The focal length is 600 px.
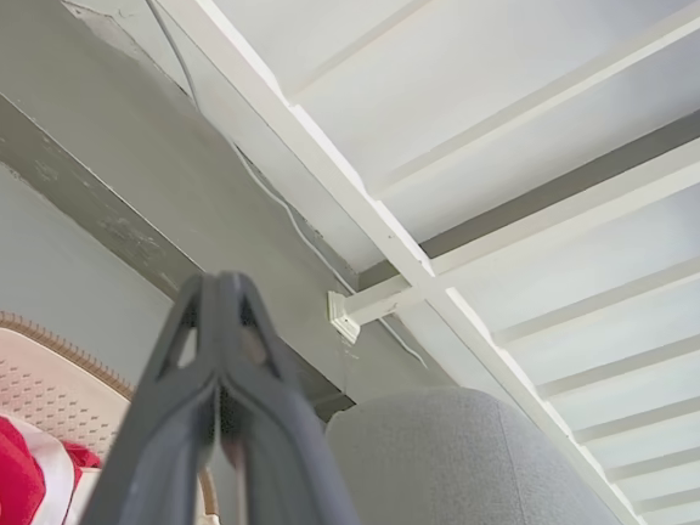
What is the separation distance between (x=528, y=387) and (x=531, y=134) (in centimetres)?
45.1

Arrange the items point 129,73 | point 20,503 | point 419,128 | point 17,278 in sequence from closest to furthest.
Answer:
1. point 20,503
2. point 17,278
3. point 129,73
4. point 419,128

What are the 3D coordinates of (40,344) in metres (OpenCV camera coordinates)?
(-0.226, 0.062, 0.403)

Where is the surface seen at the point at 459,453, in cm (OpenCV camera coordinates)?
(11.0, 19.9, 66.5)

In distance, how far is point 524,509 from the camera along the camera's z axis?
24.52 inches

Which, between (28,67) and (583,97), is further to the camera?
(583,97)

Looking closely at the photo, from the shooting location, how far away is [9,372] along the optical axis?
0.419 metres

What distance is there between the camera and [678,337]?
1.250m

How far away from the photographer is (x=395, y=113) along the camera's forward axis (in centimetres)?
106.7

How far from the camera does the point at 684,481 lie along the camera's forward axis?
1.469 meters

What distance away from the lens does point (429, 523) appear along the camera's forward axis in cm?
61.7

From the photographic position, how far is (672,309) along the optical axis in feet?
3.965

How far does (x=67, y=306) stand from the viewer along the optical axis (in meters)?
0.603

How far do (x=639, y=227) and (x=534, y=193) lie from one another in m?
0.176

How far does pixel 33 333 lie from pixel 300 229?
706mm

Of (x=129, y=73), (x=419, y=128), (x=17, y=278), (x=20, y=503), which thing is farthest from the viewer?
(x=419, y=128)

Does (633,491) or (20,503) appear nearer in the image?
(20,503)

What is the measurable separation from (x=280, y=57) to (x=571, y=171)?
1.862 ft

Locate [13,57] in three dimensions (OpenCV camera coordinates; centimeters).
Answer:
(-36.7, -23.1, 59.2)

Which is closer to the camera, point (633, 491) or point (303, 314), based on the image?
point (303, 314)

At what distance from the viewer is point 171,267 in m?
0.734

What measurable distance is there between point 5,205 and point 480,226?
0.895 meters

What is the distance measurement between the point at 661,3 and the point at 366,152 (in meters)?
0.475
